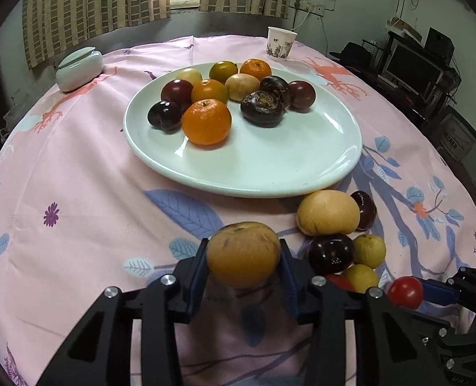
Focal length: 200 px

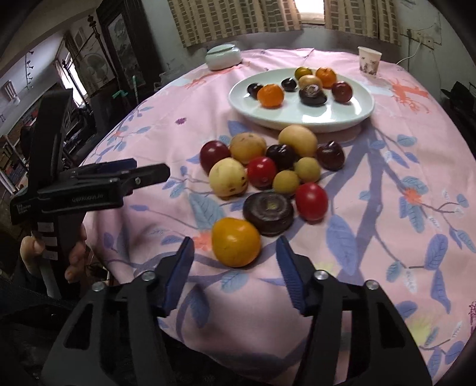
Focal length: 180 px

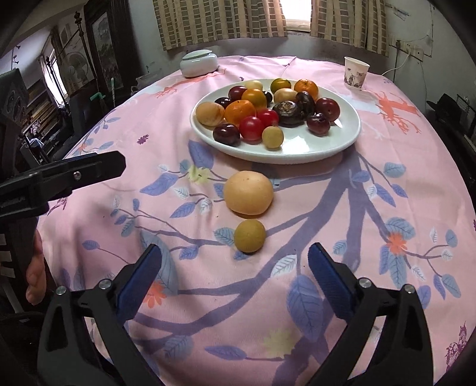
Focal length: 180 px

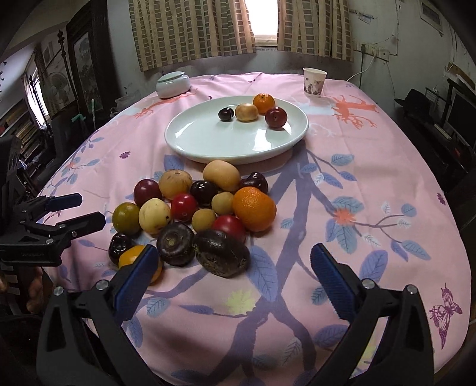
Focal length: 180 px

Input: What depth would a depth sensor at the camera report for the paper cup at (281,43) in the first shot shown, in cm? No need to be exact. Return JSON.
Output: {"estimate_cm": 35}
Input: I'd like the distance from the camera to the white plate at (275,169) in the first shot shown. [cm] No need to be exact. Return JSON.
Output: {"estimate_cm": 17}
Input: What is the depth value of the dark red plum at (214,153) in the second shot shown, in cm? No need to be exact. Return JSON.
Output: {"estimate_cm": 20}
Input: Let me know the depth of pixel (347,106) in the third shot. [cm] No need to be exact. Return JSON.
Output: {"estimate_cm": 23}
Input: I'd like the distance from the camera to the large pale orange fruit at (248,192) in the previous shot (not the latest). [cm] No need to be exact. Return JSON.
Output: {"estimate_cm": 16}
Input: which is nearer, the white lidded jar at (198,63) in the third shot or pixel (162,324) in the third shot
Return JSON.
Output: {"estimate": "pixel (162,324) in the third shot"}
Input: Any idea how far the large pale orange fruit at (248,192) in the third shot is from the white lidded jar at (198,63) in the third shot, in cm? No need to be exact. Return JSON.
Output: {"estimate_cm": 56}
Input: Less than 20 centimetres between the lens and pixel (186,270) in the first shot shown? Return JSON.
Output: {"estimate": true}
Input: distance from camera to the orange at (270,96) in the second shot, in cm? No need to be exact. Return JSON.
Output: {"estimate_cm": 26}
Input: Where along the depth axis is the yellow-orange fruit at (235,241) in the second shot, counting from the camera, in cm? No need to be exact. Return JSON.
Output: {"estimate_cm": 13}
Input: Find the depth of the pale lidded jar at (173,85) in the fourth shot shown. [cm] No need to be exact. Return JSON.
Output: {"estimate_cm": 56}
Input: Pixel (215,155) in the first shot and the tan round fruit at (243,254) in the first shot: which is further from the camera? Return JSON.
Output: {"estimate": "pixel (215,155) in the first shot"}
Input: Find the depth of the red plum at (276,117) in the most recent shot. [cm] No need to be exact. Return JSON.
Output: {"estimate_cm": 29}
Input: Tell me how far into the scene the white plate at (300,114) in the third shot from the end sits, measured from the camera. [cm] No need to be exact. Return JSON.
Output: {"estimate_cm": 25}
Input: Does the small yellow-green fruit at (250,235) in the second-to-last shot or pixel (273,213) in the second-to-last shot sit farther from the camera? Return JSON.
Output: {"estimate": "pixel (273,213) in the second-to-last shot"}
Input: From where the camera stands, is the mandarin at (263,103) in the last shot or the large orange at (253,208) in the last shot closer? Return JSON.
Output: {"estimate": "large orange"}
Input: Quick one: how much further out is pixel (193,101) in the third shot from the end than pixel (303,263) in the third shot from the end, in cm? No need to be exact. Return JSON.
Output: {"estimate_cm": 31}
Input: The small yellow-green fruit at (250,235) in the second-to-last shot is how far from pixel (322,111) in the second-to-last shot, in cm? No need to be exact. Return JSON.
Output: {"estimate_cm": 21}
